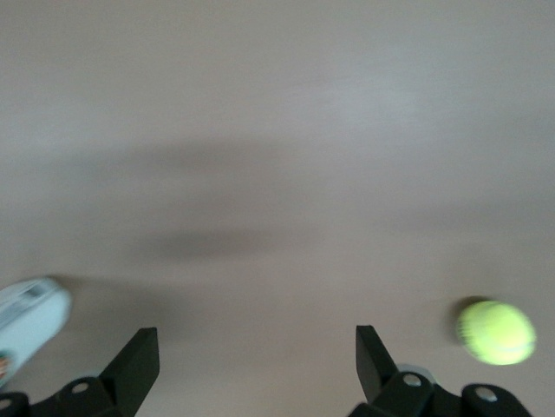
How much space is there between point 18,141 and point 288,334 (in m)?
0.377

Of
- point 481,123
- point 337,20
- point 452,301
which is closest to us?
point 337,20

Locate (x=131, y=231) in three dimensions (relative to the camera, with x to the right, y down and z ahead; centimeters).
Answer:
(-17.1, 2.5, 38.5)

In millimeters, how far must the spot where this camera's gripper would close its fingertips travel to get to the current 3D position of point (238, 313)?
257

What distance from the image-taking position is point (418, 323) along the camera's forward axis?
0.414 metres

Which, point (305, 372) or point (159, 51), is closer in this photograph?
point (159, 51)

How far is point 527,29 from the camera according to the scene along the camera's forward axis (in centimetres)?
34.1

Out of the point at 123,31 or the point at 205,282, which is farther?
the point at 205,282

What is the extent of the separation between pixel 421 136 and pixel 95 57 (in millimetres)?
355

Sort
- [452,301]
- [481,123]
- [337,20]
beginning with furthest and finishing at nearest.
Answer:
[452,301], [481,123], [337,20]

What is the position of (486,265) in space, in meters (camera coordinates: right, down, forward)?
(0.248, 0.066, 0.398)

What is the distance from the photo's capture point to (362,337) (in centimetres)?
13.7

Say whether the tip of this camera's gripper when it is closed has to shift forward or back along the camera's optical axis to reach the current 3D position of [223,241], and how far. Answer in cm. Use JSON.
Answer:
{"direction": "forward", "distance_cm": 22.5}

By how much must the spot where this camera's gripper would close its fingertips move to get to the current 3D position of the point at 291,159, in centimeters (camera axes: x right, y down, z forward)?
(2.4, -11.5, 20.5)

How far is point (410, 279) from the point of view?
401 millimetres

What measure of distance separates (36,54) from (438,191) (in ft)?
1.489

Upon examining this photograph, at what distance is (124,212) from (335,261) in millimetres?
249

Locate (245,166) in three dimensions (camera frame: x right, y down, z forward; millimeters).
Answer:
(-37, -48, 370)

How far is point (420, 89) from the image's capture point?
1.159 feet

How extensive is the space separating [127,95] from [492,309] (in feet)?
1.526

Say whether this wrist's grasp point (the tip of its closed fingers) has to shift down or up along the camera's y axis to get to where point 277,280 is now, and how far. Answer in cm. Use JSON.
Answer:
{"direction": "down", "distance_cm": 2.4}

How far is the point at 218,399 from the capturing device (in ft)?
1.428

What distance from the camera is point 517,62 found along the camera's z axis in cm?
34.8

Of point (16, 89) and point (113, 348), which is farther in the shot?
point (113, 348)

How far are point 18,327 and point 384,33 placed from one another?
460 millimetres

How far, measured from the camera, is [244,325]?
412 millimetres

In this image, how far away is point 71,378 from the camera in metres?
0.425
